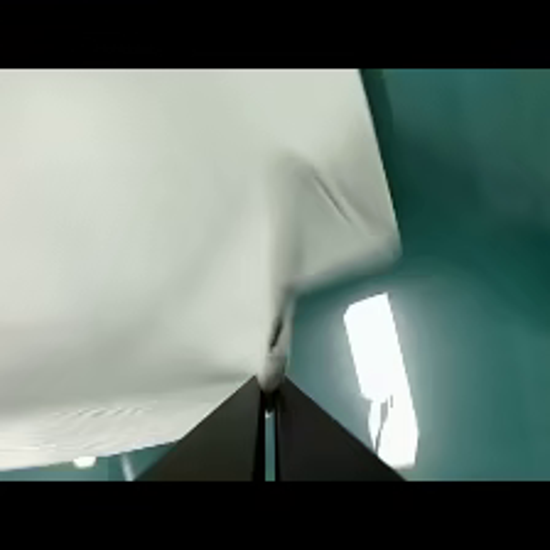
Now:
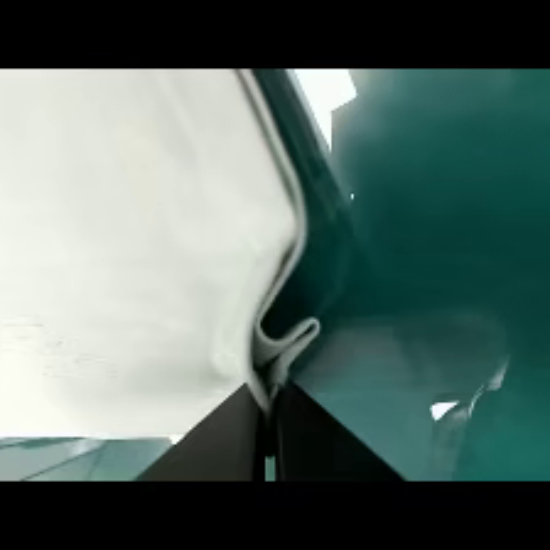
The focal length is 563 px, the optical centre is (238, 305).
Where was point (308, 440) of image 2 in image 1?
on the gripper
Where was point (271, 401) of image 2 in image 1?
on the gripper
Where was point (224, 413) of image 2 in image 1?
on the gripper
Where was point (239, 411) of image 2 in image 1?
on the gripper
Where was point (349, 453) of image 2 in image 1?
on the gripper
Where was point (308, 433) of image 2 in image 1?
on the gripper
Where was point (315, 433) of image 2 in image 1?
on the gripper
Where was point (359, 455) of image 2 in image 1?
on the gripper
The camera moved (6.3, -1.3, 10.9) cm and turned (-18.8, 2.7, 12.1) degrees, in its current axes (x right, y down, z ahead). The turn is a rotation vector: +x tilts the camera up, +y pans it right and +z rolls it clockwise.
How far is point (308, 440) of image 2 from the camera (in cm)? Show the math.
In image 1: it moves with the camera, so can't triangulate
Depth: about 12.2 cm
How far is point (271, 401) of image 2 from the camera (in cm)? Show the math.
In image 1: it moves with the camera, so can't triangulate
Depth: about 14.7 cm
